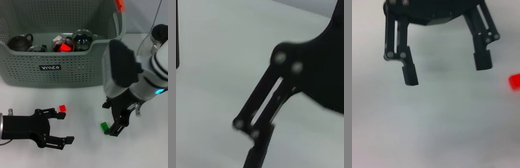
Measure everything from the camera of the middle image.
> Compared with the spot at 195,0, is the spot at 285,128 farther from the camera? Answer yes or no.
no
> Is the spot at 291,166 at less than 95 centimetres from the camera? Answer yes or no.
yes
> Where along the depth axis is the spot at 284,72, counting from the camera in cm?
about 27.6 centimetres
